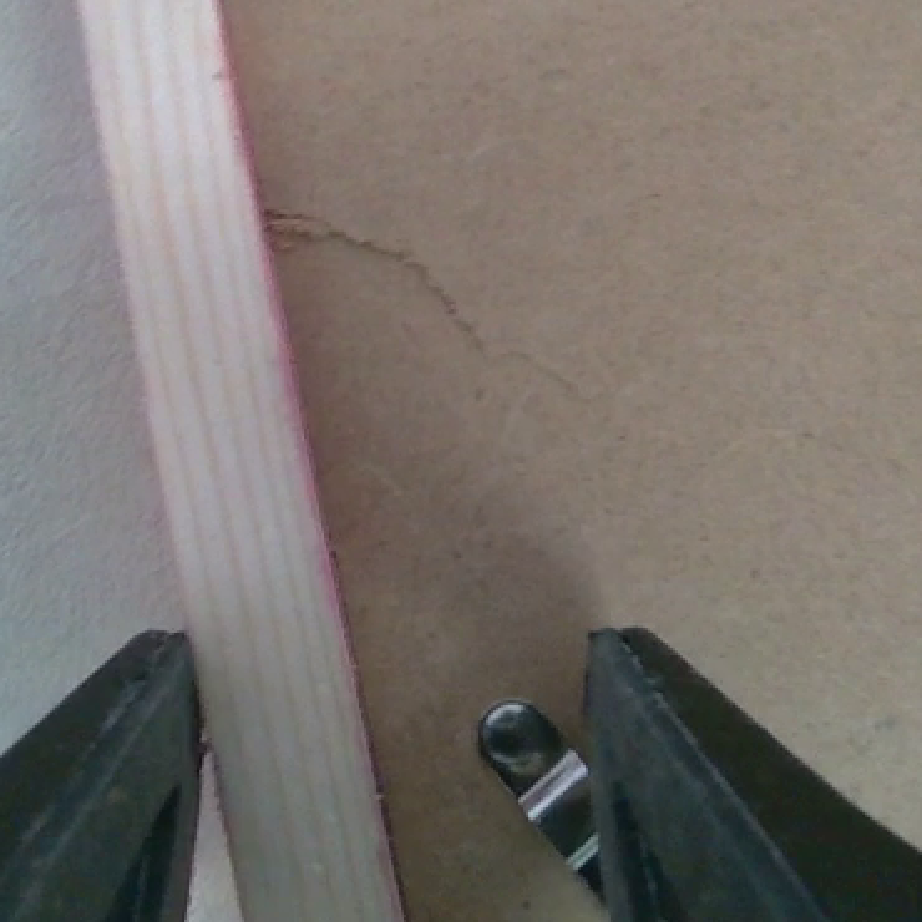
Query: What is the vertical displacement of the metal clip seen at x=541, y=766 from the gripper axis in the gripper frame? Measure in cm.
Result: 1.1 centimeters down relative to the gripper axis.
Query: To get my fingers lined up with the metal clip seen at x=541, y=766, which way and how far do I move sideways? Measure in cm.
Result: 1.5 centimeters right to line up with the metal clip seen at x=541, y=766.
